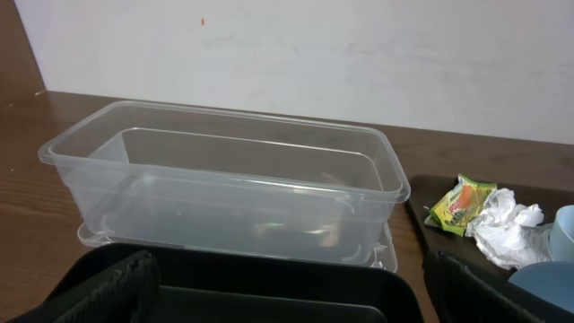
| side offset from the fingertips to the small light-blue dish seen at (544, 278) | 9 inches right. |
| the tissue offset from gripper (L/R) | 10 inches right. |
| fingertip-to-black tray seen at (220, 287) distance | 7 inches. |
| gripper advance to level with the small light-blue dish seen at (544, 278) | 4 inches. |
| the tissue ahead of fingertips along the approach axis | 7 inches. |
| wrist-cam vertical offset from the gripper's centerline to the small light-blue dish seen at (544, 278) | 5 inches down. |
